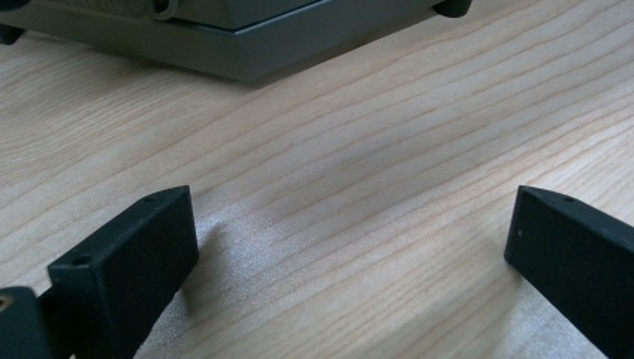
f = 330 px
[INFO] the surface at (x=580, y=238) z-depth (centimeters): 7.2
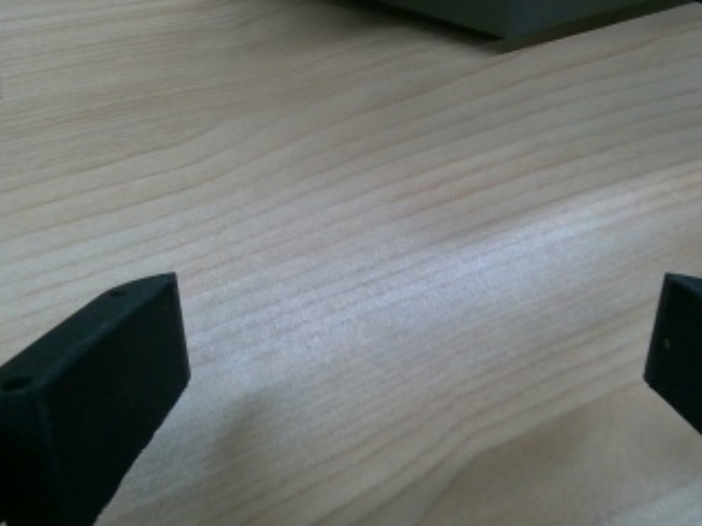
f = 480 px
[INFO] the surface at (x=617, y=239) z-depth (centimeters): 16.9
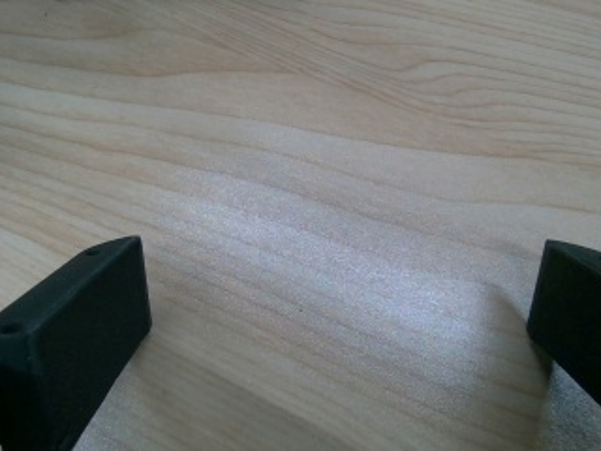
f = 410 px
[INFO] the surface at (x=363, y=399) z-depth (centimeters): 11.5
